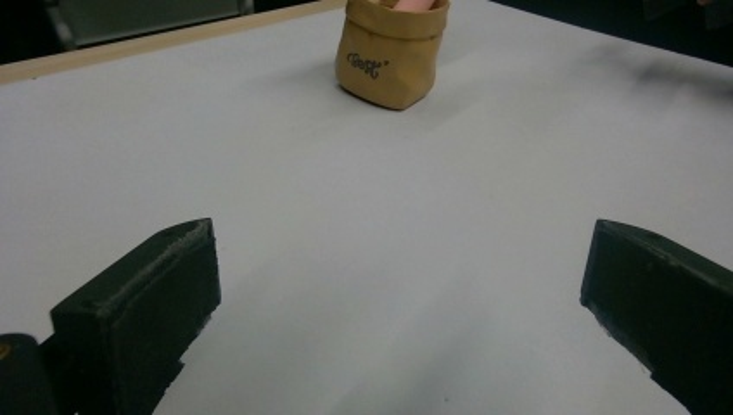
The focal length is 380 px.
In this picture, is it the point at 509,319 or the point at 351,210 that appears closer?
the point at 509,319

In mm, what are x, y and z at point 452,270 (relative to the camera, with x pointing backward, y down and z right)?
(-194, 33, 44)

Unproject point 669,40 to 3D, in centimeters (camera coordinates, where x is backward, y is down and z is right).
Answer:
(-54.9, -24.6, 44.7)

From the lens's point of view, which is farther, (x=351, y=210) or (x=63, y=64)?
(x=63, y=64)

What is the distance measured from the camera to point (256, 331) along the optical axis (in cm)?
15.9

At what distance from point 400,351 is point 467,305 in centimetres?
4.2

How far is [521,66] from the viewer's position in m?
0.414

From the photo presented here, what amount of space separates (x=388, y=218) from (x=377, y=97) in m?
0.128

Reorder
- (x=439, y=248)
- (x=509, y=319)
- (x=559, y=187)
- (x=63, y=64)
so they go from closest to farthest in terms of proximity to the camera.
(x=509, y=319) → (x=439, y=248) → (x=559, y=187) → (x=63, y=64)

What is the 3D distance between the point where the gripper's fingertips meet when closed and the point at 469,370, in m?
0.081

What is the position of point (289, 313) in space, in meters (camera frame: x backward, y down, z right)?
(-0.167, 0.047, -0.034)

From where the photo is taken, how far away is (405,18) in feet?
0.850

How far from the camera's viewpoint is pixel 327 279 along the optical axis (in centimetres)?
18.3

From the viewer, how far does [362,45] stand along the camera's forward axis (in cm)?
28.5

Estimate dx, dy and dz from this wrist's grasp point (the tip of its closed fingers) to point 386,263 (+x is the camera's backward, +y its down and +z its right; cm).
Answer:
(-8.0, 2.1, 0.1)

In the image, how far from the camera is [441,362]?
157mm

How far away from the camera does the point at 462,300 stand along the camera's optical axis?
0.181 metres

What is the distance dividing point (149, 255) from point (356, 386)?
0.340 feet

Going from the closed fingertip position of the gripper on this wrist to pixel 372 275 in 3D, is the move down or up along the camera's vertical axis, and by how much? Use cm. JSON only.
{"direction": "down", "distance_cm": 2.6}

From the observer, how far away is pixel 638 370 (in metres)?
0.162

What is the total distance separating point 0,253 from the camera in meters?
0.176

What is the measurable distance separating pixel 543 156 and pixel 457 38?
24.6cm

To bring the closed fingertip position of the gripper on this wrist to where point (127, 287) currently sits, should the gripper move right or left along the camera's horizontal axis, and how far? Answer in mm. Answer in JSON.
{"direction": "left", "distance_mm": 50}

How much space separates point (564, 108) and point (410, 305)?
0.906 feet

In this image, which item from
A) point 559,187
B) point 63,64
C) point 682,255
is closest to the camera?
point 682,255

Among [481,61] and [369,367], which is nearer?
[369,367]

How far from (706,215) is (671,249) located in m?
0.249
